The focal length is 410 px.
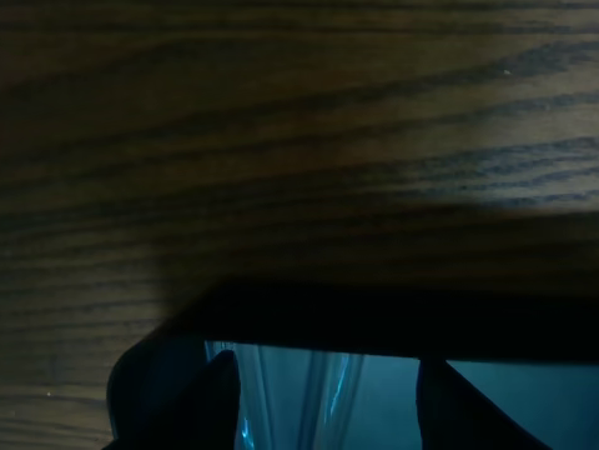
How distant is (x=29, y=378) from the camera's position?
0.509 feet

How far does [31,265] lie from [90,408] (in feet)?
0.196

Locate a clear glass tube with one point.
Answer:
[296, 403]

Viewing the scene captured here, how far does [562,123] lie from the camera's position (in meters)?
0.107

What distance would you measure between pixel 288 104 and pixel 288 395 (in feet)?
0.323

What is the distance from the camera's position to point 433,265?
4.86 inches

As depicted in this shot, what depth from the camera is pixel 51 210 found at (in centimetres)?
13.1

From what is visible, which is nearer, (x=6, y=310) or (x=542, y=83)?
(x=542, y=83)

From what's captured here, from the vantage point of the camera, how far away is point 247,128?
4.57 inches

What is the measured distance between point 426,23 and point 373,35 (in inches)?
0.54

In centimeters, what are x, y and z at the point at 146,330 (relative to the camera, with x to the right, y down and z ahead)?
(-5.2, 3.6, 14.3)

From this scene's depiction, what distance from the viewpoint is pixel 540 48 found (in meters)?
0.102

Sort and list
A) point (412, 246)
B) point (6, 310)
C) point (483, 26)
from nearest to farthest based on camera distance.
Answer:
point (483, 26) → point (412, 246) → point (6, 310)

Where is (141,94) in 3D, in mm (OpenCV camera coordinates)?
(-44, -37, 116)

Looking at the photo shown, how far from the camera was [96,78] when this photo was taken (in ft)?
0.381

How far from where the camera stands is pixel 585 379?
0.129m

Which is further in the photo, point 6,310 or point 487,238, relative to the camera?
point 6,310

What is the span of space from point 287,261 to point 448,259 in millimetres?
50
